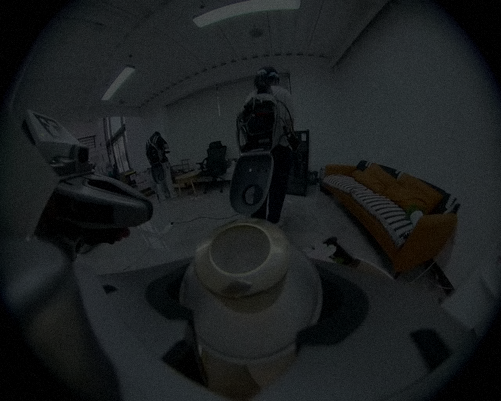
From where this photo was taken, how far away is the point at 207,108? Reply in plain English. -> It's 9 feet away.
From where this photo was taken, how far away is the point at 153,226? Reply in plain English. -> The point at 153,226 sits about 5 feet away.
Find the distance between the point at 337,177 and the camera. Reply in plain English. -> 5 feet or so.
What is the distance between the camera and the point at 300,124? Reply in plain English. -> The camera is 8 feet from the point at 300,124.
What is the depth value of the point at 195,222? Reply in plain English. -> Looks like 5 feet.
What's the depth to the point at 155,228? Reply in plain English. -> It's roughly 5 feet from the lens.
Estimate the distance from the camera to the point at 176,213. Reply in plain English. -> Around 6 feet.
